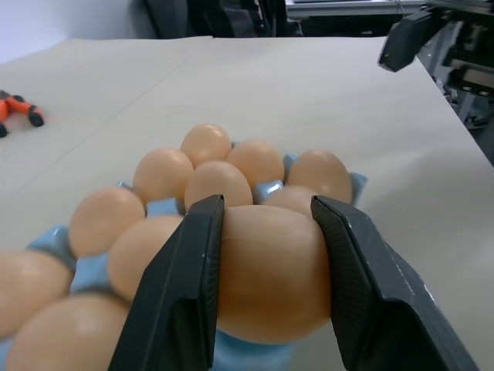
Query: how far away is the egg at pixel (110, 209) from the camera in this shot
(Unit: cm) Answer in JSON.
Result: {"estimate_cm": 16.2}
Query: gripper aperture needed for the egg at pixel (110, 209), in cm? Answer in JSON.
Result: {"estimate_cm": 4.3}
